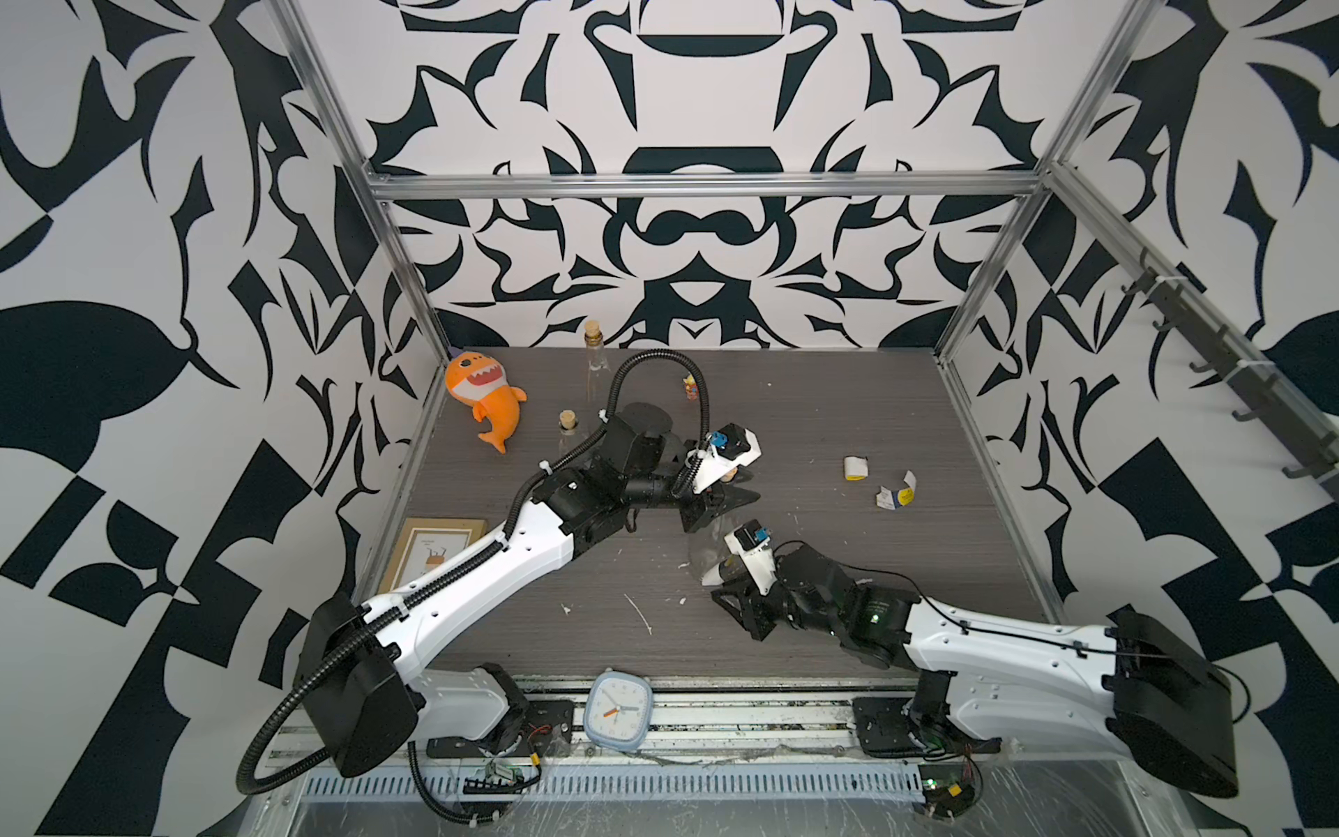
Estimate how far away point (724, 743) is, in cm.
74.6
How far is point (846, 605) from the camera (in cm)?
61.7
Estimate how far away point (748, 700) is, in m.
0.788
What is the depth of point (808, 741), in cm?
74.9
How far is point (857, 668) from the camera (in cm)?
81.0
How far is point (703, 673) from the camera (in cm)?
80.9
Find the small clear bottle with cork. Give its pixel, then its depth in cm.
(568, 419), 76.5 cm
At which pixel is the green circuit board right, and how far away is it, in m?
(948, 789), 0.719 m
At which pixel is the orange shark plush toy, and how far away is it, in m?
(492, 400), 1.061 m
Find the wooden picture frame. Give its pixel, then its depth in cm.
(422, 542), 92.3 cm
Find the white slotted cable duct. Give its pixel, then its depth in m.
(822, 782), 0.721 m
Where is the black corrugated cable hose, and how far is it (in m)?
(456, 570), 0.453 m
